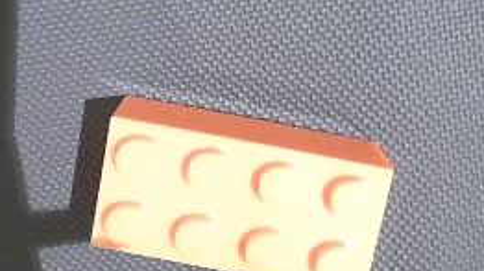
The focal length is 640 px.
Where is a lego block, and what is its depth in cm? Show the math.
Position in the image: (222, 192)
Edges: (103, 169), (379, 222)
Span in pixels = √((379 - 103)² + (222 - 169)²) = 281 px
Actual span ≈ 3.6 cm
Distance from the camera = focal length × actual span / span in pixels = 640 × 3.6 / 281 = 8.2 cm
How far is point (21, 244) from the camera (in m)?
0.092
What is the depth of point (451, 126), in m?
0.089
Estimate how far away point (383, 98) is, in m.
0.089
